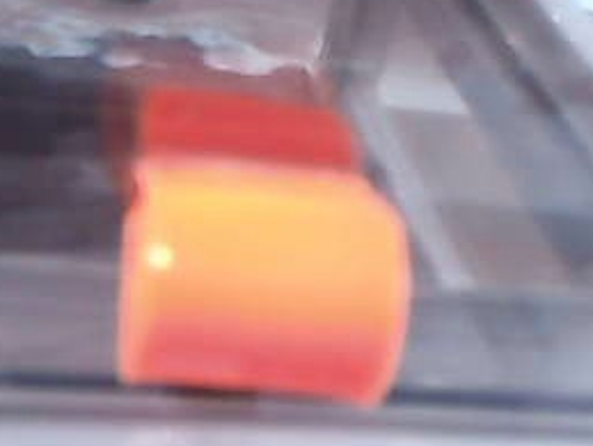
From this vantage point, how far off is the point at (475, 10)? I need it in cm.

8.8 cm

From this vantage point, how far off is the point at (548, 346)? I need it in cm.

10.8 cm

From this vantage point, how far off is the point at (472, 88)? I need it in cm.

9.3 cm

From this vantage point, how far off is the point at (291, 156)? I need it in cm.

9.1 cm

